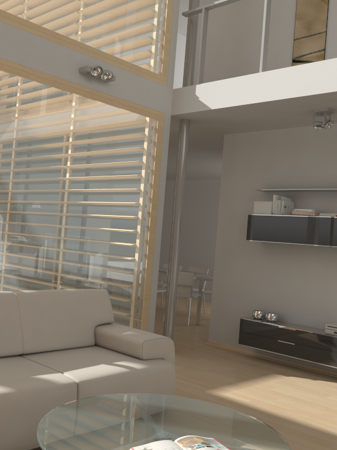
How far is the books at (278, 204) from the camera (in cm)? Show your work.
Opposite edges: (278, 194), (277, 214)
Physical span ~ 22.6 cm
Apparent span = sqrt((278 - 277)**2 + (214 - 194)**2) = 20 px
Focal length ~ 520 px
Distance from the camera = focal length * physical span / apparent span = 520 * 22.6 / 20 = 587.6 cm
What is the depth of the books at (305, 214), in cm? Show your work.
Opposite edges: (291, 213), (319, 214)
Physical span ~ 30.5 cm
Apparent span = sqrt((319 - 291)**2 + (214 - 213)**2) = 28 px
Distance from the camera = focal length * physical span / apparent span = 520 * 30.5 / 28 = 566.4 cm
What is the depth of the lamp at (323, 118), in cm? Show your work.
Opposite edges: (313, 121), (334, 121)
Physical span ~ 20.8 cm
Apparent span = 334 - 313 = 21 px
Distance from the camera = focal length * physical span / apparent span = 520 * 20.8 / 21 = 515.0 cm
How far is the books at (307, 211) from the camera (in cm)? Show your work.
Opposite edges: (292, 211), (319, 212)
Physical span ~ 29.3 cm
Apparent span = sqrt((319 - 292)**2 + (212 - 211)**2) = 27 px
Distance from the camera = focal length * physical span / apparent span = 520 * 29.3 / 27 = 564.3 cm
